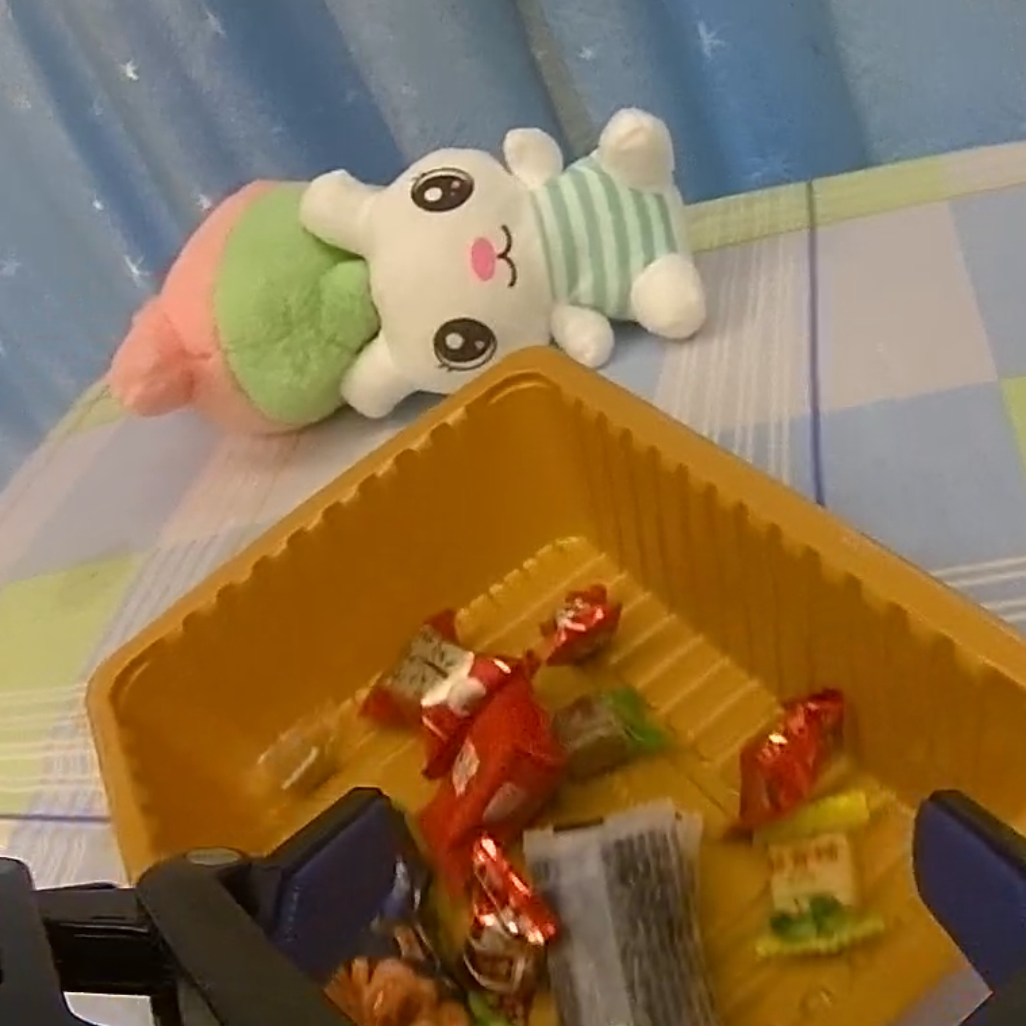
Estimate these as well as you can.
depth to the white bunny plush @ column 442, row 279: 448 millimetres
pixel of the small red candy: column 794, row 759
